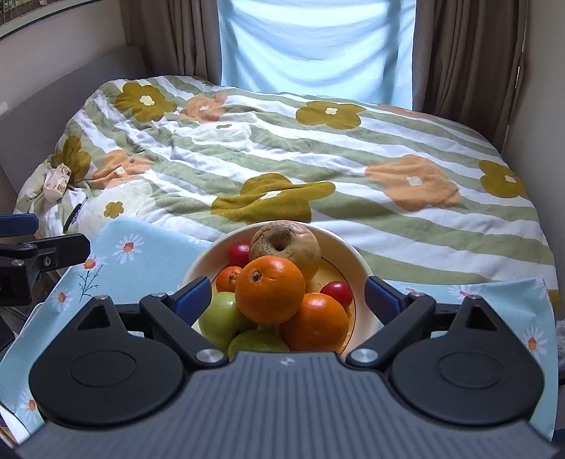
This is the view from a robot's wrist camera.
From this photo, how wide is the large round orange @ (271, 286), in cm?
5.2 cm

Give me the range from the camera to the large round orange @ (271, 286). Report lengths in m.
0.189 m

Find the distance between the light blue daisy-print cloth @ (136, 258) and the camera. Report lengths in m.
0.319 m

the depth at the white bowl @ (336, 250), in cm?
28.7 cm

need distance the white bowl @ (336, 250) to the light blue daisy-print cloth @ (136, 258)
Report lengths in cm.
26.5 cm

